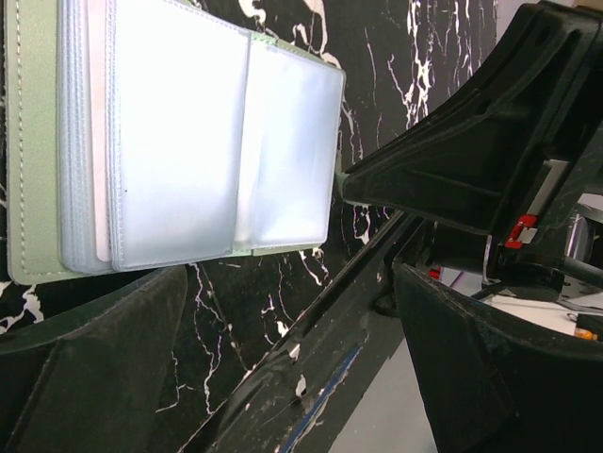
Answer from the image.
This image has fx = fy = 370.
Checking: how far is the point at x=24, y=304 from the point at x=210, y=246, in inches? 2.6
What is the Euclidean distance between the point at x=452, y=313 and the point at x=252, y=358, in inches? 5.5
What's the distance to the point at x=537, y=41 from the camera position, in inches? 5.8
